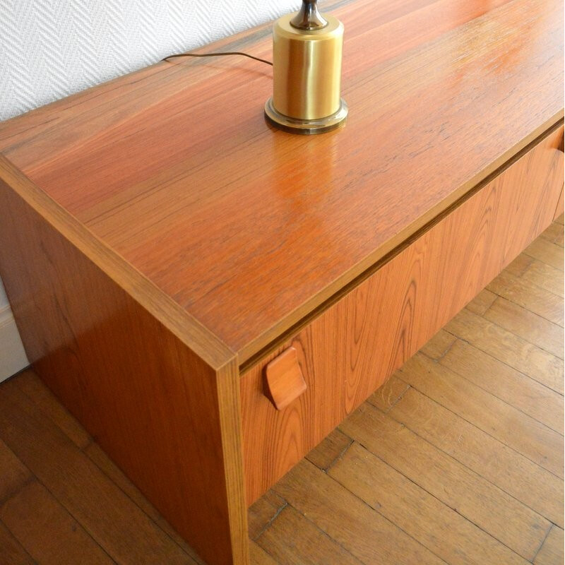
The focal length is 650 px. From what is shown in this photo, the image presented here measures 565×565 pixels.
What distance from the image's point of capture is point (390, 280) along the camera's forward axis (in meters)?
0.81

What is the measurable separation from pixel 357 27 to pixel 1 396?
895 mm

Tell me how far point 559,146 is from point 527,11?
30cm

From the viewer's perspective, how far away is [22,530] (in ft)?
3.10

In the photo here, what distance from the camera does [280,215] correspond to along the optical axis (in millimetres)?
748

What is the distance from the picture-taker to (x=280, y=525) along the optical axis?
0.95m

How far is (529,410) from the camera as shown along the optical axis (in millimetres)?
1121

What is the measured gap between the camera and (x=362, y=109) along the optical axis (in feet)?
3.05

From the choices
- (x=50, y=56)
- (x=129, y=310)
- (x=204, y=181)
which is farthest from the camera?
(x=50, y=56)

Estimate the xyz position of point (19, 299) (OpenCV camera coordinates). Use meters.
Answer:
(-0.41, 0.03, 1.00)

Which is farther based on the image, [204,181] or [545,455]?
[545,455]

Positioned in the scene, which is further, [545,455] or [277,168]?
[545,455]

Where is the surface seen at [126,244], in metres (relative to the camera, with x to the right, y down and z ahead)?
(-0.17, -0.04, 0.70)

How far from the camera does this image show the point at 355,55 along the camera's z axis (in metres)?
1.05

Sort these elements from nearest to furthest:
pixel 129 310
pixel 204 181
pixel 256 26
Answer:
1. pixel 129 310
2. pixel 204 181
3. pixel 256 26

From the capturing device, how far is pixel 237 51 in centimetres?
107

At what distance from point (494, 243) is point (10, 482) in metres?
0.86

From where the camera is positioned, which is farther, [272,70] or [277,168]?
[272,70]

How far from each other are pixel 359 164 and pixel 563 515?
62 centimetres

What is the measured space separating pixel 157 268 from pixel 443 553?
0.60 metres

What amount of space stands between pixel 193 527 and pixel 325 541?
20 centimetres

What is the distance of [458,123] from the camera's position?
0.90 metres

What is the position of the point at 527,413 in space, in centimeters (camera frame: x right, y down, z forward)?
(42, 23, 112)
